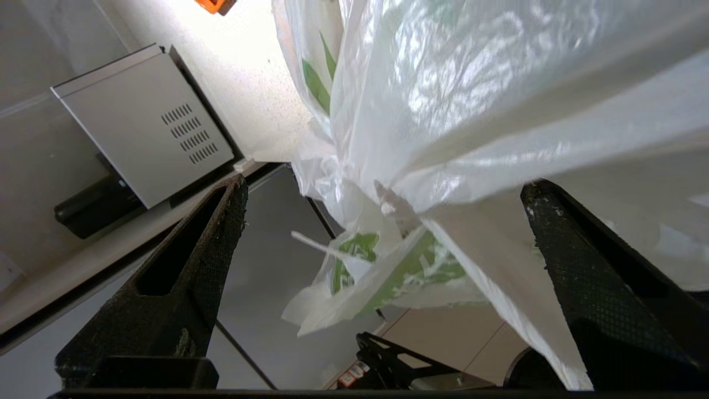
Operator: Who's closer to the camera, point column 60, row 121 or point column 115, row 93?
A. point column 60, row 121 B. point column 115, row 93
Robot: B
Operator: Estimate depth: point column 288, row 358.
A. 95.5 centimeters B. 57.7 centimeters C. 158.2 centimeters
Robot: A
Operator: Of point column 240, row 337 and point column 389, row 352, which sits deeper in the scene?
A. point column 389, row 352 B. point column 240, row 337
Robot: B
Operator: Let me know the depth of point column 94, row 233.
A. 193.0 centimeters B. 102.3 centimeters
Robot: B
